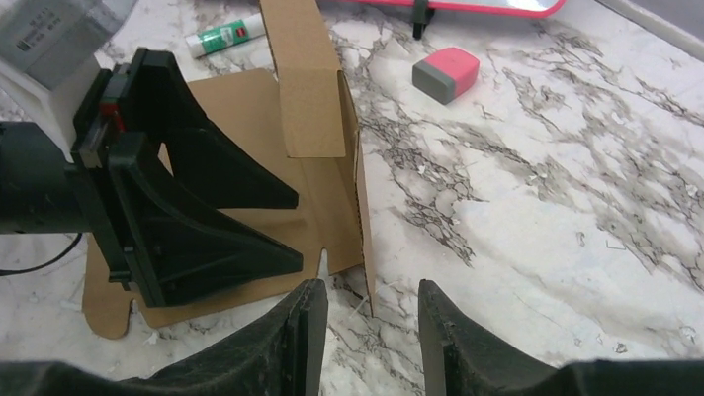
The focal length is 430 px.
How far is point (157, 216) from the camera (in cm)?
19.7
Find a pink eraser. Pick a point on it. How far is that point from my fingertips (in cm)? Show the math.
Where the fingertips would meet: pixel (370, 289), depth ≈ 14.9 cm
Pink eraser: pixel (446, 70), depth ≈ 37.2 cm
Ahead = object depth - fingertip depth = 37.2 - 14.9 = 22.3 cm
Right of the fingertips ≈ 5.8 cm
Down from the fingertips ≈ -16.1 cm
Distance = √(ahead² + right² + down²) = √(22.3² + 5.8² + (-16.1)²) = 28.1 cm
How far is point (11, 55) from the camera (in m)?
0.145
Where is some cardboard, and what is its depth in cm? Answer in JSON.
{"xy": [289, 120], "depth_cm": 15.3}
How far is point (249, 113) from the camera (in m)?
0.382
